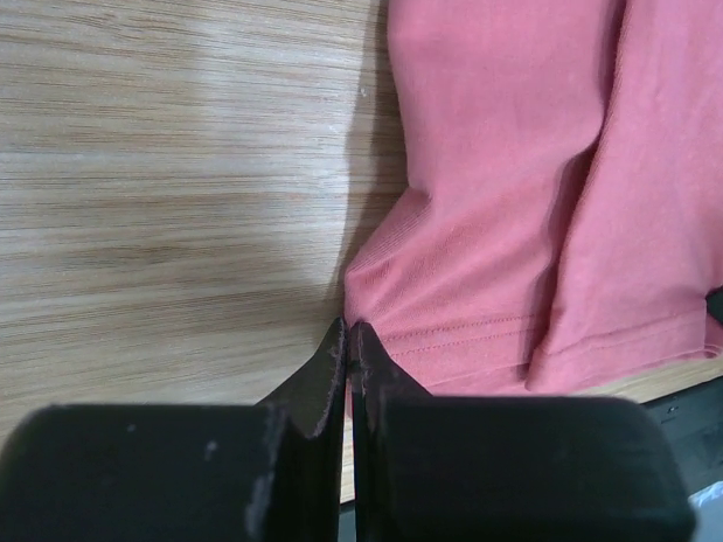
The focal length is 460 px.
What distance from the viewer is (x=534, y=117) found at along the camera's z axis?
0.150 meters

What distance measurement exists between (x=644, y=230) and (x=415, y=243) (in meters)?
0.116

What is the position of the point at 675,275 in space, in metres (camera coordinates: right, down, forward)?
(0.152, 0.002, 0.219)

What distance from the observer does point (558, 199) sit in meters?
0.171

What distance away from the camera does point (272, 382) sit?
148 mm

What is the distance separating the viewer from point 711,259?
0.238m

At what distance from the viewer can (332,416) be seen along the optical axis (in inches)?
3.08

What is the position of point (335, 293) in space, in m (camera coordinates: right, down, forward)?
(-0.008, 0.007, 0.147)

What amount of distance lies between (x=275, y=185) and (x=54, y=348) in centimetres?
7.1

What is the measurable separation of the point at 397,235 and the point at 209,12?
76mm

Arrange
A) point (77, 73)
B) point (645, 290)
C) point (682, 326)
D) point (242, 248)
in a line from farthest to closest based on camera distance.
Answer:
point (682, 326) → point (645, 290) → point (242, 248) → point (77, 73)

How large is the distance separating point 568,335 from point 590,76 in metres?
0.103

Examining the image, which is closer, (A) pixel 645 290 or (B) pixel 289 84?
(B) pixel 289 84

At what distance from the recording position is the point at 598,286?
7.67 inches

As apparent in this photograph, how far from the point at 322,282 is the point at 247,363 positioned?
35 millimetres

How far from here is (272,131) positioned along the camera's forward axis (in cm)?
12.0

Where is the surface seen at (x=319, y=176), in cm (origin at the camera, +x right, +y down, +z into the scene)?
(-1.2, -2.7, 13.0)

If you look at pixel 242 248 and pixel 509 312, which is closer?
pixel 242 248

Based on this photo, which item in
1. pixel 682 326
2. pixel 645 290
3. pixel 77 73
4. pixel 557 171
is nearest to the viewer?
pixel 77 73

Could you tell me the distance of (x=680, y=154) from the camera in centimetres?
19.2

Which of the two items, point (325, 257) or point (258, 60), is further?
point (325, 257)

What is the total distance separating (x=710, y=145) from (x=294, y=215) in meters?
0.188

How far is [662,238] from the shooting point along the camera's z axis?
204mm
